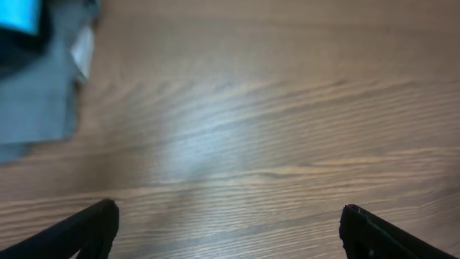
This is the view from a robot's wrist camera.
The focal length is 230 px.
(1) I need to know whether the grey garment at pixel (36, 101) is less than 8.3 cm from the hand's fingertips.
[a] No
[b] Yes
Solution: a
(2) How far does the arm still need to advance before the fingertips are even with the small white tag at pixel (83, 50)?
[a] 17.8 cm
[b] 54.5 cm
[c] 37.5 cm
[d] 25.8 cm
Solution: a
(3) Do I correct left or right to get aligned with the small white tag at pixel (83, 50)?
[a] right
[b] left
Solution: b
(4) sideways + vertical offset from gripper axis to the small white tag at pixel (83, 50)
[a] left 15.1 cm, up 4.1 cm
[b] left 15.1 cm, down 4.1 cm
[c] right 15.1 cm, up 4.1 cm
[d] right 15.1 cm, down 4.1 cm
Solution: a
